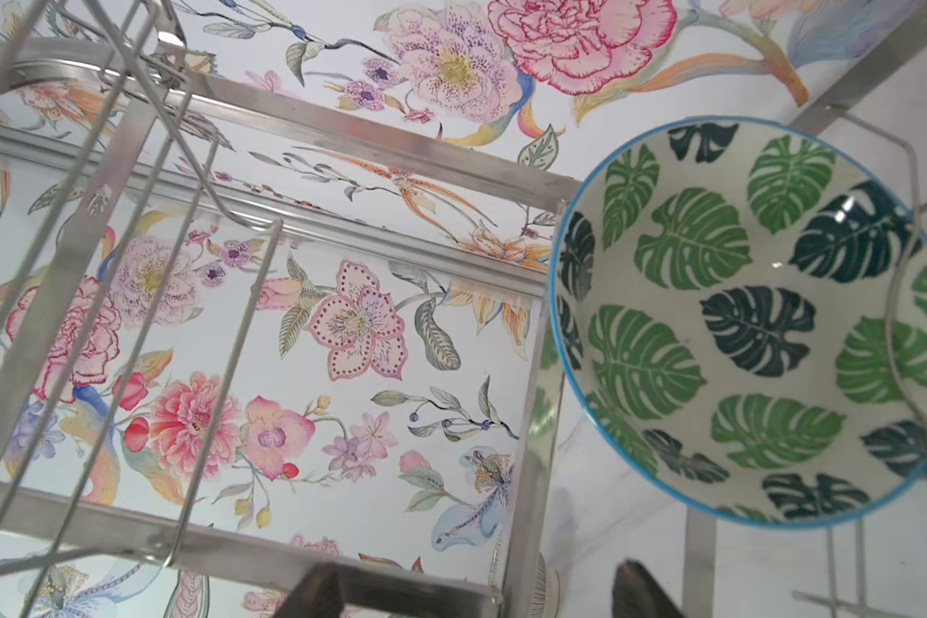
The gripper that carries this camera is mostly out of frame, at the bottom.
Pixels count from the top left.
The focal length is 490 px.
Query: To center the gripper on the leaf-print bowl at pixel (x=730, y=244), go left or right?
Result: I'd say right.
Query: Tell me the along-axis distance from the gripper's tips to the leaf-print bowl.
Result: 122 millimetres or so.
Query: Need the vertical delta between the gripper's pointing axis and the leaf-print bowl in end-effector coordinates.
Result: A correction of 21 millimetres up.
